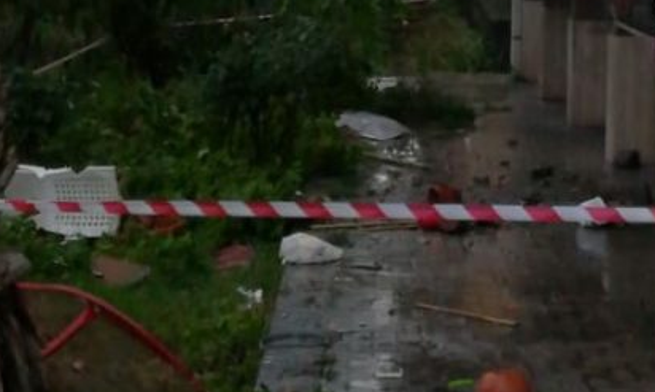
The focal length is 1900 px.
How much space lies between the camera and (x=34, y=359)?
6.54 m

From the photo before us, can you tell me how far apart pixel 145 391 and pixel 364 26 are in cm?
1019

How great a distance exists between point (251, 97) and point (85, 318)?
7703 millimetres

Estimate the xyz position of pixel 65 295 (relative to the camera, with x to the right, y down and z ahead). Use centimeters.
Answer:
(-126, 48, 925)

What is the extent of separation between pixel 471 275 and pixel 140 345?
3686mm

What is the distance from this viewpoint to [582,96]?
20.8 meters

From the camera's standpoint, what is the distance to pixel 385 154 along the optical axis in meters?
18.0

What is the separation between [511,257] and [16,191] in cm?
322

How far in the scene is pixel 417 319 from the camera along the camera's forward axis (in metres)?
10.4

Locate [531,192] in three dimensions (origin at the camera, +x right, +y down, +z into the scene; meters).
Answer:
(1.66, -0.03, 15.45)

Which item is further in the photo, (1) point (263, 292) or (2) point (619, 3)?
(2) point (619, 3)

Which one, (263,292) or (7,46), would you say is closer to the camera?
(263,292)

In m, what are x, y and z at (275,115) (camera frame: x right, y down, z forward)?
(-0.42, -0.67, 15.70)

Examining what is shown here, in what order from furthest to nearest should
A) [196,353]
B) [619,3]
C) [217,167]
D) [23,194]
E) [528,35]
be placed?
[528,35] → [619,3] → [217,167] → [23,194] → [196,353]

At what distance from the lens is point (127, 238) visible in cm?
1260

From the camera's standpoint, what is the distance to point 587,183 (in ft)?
52.6

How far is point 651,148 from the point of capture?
17.3 m

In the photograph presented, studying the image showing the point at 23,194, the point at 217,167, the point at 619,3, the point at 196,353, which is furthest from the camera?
the point at 619,3

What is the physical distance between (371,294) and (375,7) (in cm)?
749

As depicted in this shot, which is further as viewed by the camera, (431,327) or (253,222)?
(253,222)

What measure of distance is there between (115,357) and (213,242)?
163 inches

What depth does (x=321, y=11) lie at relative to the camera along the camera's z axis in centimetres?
1779

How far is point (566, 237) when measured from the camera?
43.8 feet
